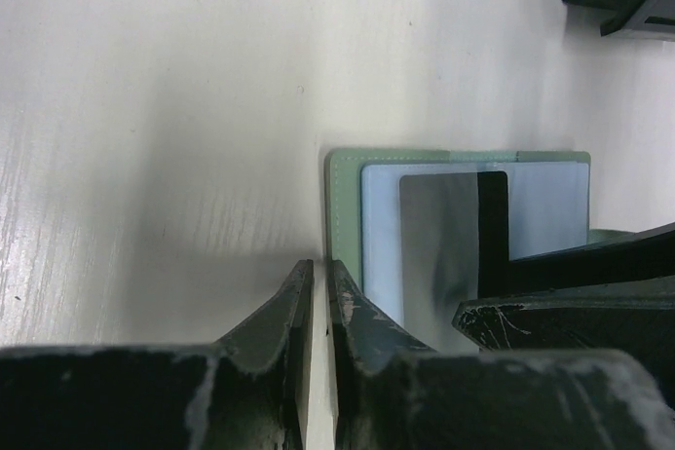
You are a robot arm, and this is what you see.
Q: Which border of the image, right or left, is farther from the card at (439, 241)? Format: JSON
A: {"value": "left"}
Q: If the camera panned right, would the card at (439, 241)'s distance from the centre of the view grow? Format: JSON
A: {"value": "no"}
